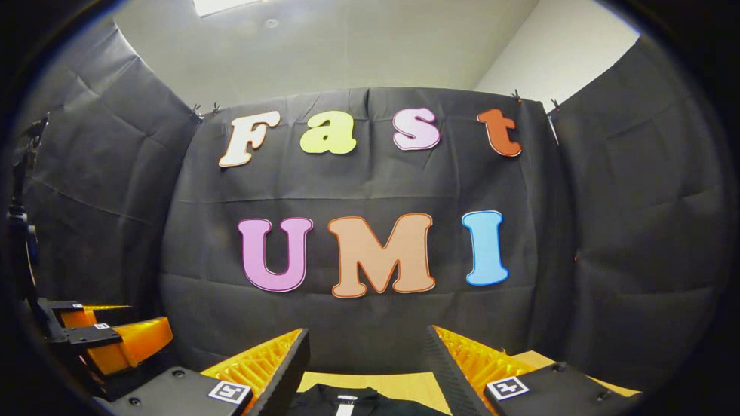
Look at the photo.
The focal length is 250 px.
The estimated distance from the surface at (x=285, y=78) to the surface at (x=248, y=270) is 2298 mm.
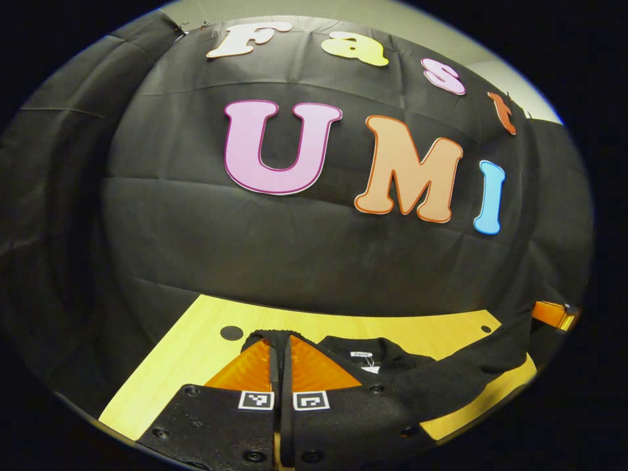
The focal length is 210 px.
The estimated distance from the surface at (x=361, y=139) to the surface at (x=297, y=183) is 218 mm.
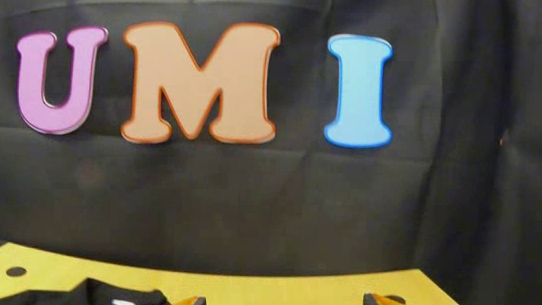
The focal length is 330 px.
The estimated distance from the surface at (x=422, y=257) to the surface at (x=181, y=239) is 642 mm.
